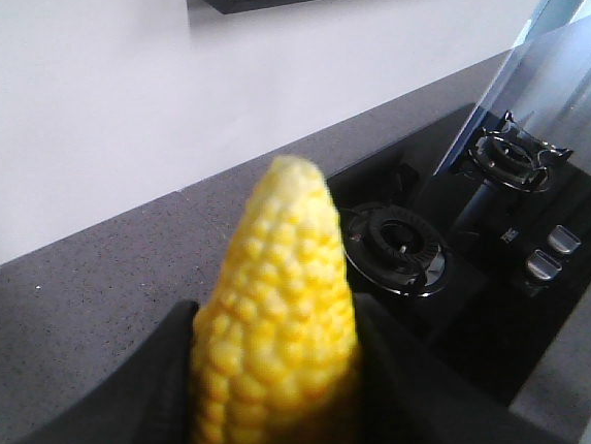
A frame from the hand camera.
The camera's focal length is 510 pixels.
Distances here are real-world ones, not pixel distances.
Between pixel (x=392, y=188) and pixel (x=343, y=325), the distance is 817 mm.
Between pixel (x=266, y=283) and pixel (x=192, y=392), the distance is 27 mm.
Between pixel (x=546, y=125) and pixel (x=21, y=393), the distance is 1186 mm.
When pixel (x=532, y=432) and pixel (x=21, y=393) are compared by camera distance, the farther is pixel (x=21, y=393).
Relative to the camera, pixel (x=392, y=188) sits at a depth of 899 mm.
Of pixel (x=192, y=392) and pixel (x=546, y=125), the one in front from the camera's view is pixel (x=192, y=392).
